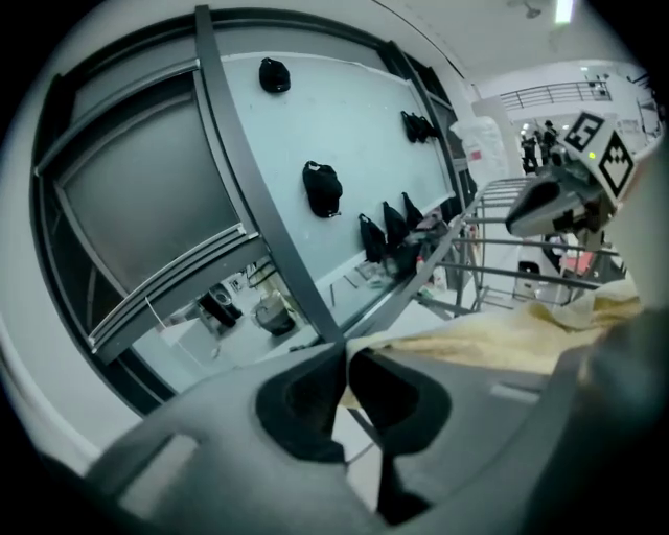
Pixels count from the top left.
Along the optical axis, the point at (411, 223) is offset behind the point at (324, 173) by 40 cm.
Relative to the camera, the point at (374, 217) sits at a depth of 82 cm.
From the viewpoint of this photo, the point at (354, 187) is 74 cm away.
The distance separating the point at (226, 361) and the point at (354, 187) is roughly 109 cm.
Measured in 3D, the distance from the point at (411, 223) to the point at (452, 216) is 85 cm.
